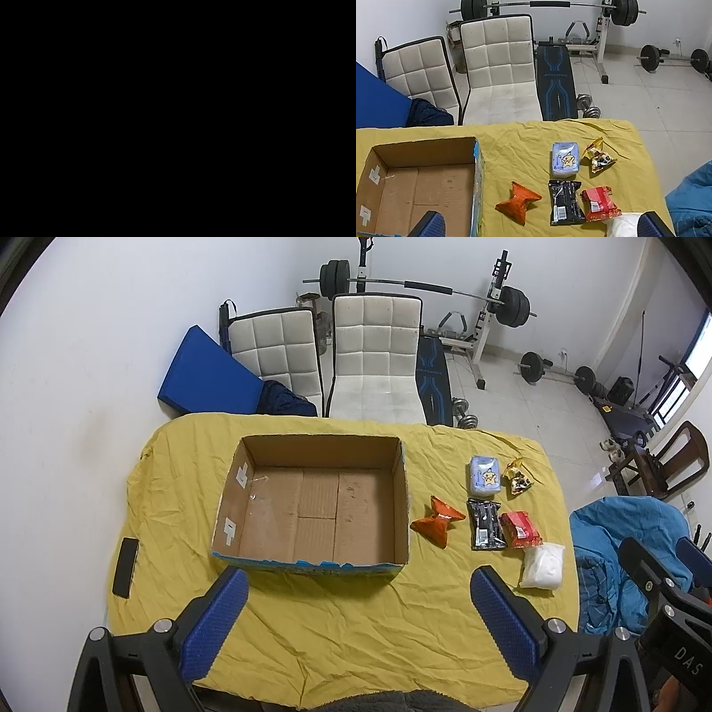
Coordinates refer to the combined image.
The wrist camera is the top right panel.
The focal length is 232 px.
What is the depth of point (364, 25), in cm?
76.6
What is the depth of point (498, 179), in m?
0.599
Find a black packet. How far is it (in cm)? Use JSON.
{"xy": [565, 202], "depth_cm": 54.6}
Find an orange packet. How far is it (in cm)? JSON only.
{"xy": [518, 202], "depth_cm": 52.1}
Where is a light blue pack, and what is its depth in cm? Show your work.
Position in the image: (565, 160)
Opposite edges: (551, 160), (579, 160)
Size in pixels = 579 - 551 = 28 px
Real size ≈ 7.4 cm
Distance from the camera = focal length · real size / size in pixels = 232 · 7.4 / 28 = 61.3 cm
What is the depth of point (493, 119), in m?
1.148
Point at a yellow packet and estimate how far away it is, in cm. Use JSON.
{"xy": [598, 156], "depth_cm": 60.0}
